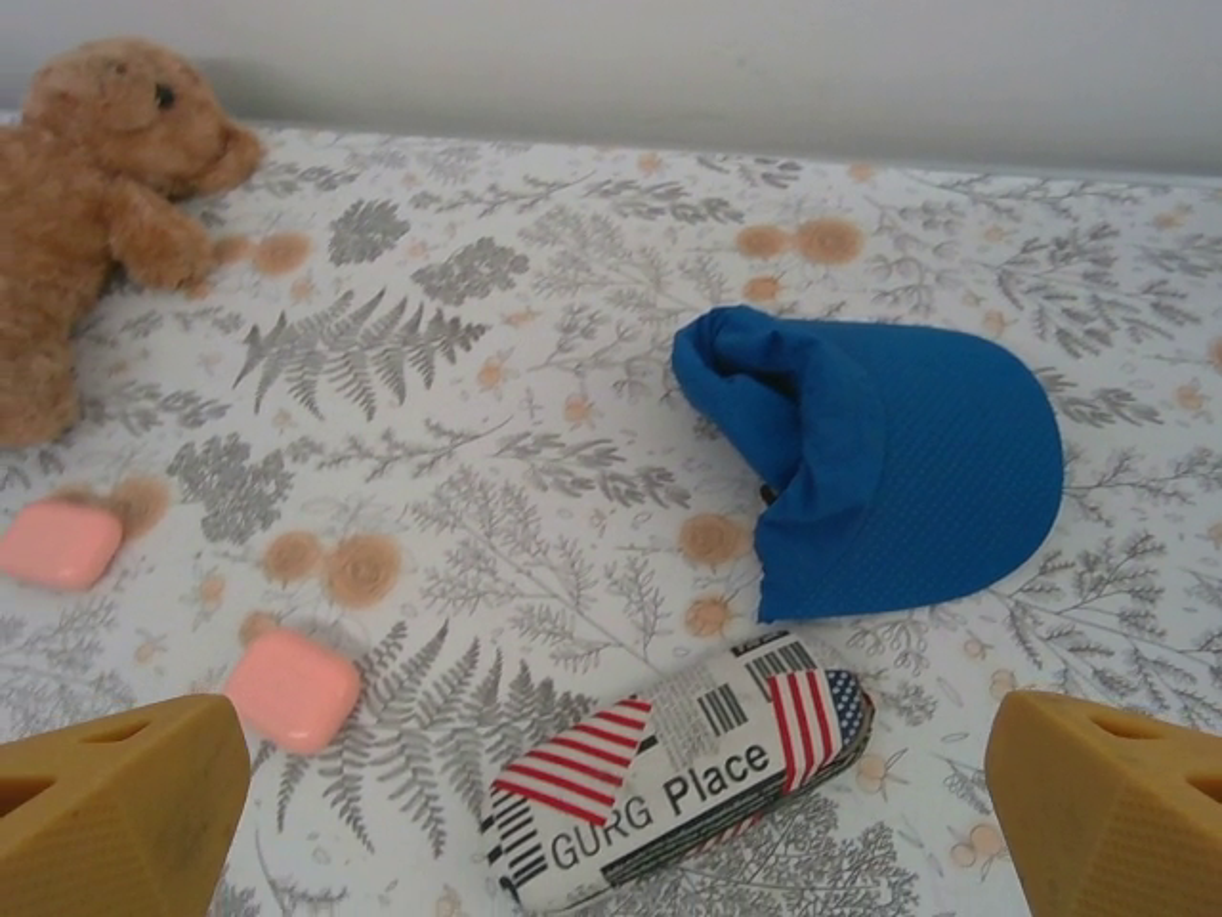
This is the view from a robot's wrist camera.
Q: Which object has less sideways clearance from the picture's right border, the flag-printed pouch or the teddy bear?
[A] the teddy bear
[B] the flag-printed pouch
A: B
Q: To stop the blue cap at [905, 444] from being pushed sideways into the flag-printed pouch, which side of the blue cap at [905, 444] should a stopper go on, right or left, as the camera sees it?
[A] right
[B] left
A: B
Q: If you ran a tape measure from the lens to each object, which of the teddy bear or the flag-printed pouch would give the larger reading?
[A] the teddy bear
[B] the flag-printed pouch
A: A
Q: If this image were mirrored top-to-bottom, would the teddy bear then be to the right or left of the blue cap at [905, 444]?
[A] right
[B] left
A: B
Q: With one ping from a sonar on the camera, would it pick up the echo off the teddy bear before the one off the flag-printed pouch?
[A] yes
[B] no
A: B
